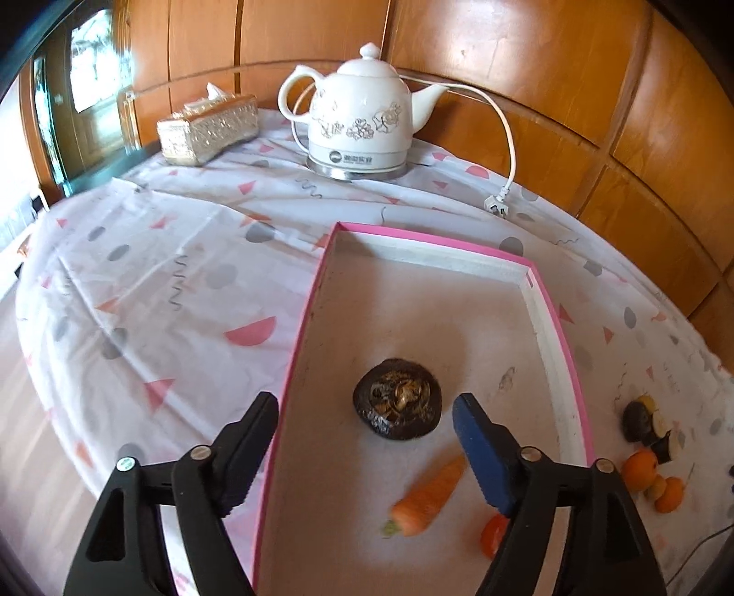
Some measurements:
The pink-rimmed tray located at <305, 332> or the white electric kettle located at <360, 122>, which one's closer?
pink-rimmed tray
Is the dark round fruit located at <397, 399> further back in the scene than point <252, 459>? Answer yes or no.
Yes
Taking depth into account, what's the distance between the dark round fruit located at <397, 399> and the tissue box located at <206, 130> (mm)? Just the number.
484
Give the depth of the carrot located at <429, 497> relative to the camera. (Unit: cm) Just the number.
12.4
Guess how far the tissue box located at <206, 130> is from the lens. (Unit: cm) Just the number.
33.0
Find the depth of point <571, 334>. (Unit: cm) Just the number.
22.5
